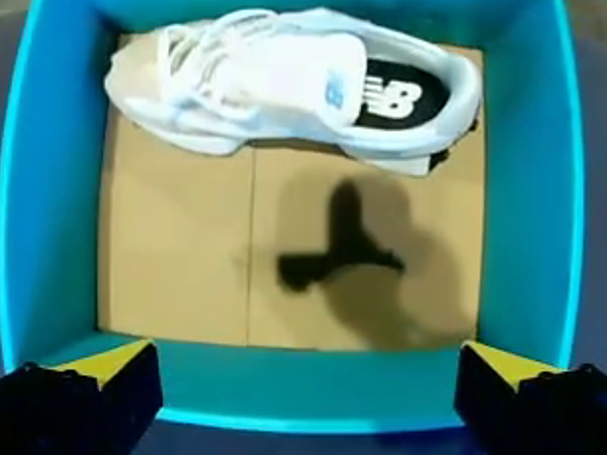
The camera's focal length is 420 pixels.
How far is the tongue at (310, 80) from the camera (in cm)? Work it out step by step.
True size ≈ 9.0 cm
Edges: (233, 80), (364, 80)
Apparent size = 364 - 233 = 131 px
Distance = focal length * true size / apparent size = 420 * 9.0 / 131 = 28.9 cm
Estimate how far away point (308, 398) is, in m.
0.246
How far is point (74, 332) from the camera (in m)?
0.299
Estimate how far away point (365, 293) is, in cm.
35.2
